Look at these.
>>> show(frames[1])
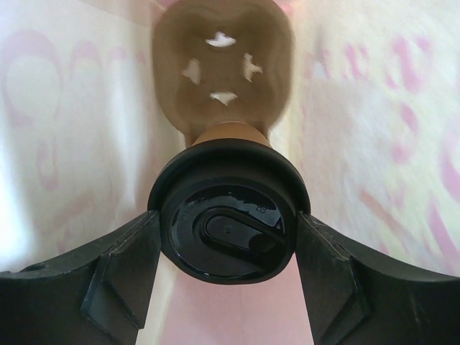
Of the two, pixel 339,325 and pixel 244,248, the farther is pixel 244,248.
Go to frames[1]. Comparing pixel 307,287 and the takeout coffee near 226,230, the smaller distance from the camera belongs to pixel 307,287.
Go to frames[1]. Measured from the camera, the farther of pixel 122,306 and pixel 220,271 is pixel 220,271.
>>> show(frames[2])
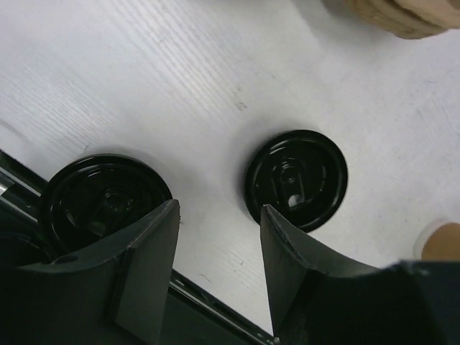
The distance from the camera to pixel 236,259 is 26.2 centimeters.
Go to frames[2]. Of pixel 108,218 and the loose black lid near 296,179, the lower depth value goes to pixel 108,218.
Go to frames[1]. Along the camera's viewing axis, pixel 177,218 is 13.5 centimeters out.
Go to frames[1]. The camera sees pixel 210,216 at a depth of 13.5 centimeters.
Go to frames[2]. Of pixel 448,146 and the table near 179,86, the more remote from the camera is pixel 448,146.
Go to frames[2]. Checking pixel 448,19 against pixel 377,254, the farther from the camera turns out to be pixel 377,254.
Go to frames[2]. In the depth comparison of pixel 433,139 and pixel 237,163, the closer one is pixel 237,163.
